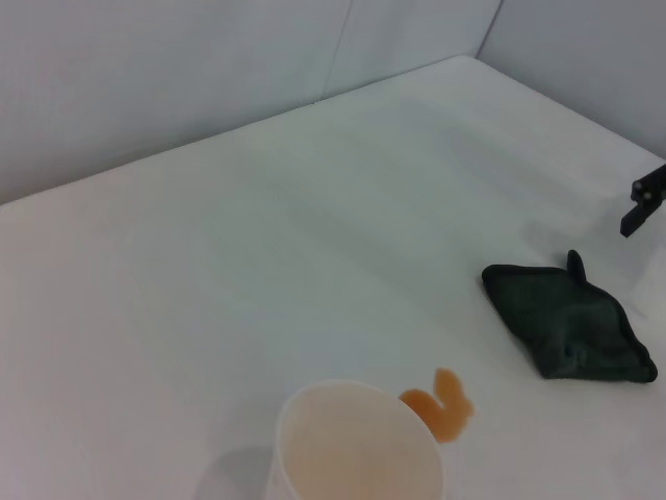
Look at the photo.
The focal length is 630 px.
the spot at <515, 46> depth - 93.1 cm
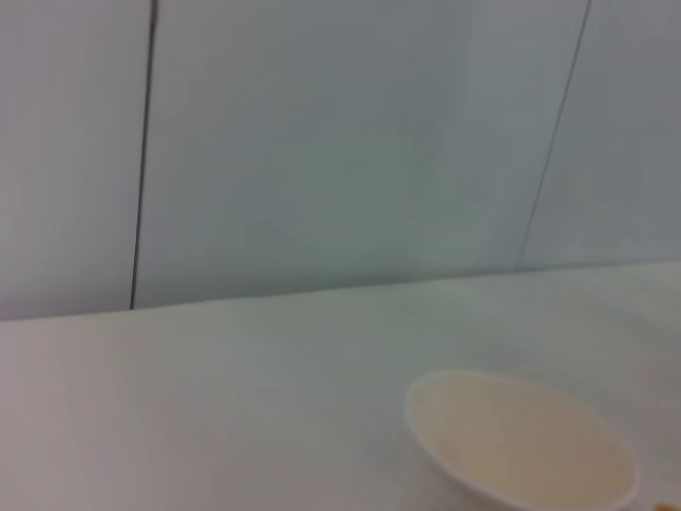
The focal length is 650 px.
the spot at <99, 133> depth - 38.5 cm
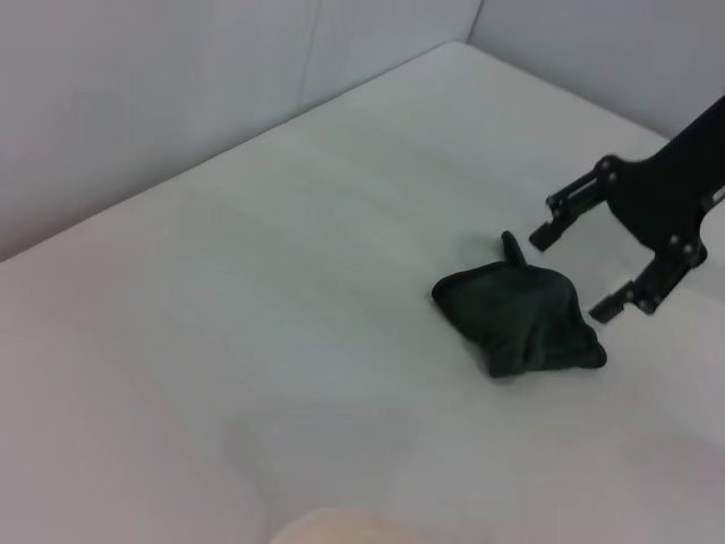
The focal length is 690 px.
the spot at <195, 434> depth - 37.0 cm
